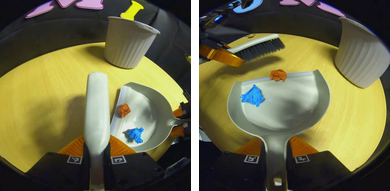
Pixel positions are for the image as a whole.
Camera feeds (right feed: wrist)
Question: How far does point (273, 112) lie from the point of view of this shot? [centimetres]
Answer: Around 15.0 centimetres.

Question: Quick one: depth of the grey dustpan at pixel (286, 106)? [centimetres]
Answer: Around 15.6 centimetres.

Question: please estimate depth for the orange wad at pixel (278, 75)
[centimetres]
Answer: Around 17.5 centimetres.

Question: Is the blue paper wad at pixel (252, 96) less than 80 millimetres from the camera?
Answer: No.

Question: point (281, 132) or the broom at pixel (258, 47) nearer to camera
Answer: Point (281, 132).

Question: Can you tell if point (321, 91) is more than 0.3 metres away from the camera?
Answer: No.

